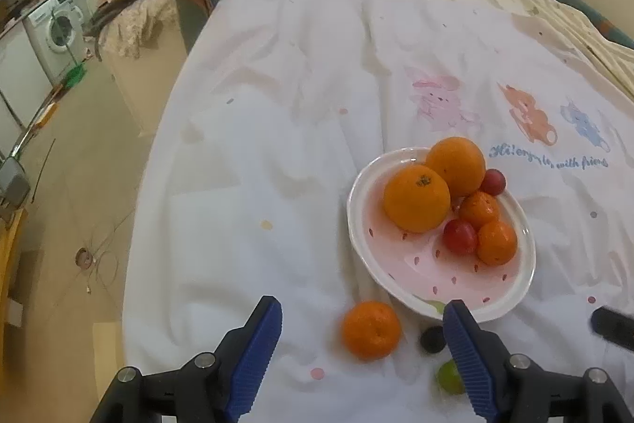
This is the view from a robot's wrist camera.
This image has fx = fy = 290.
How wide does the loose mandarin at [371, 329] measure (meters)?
0.046 m
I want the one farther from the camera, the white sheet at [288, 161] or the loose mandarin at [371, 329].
the white sheet
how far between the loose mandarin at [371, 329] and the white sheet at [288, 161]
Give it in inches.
7.0 in
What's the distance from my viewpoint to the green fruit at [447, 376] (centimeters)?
19.8 cm
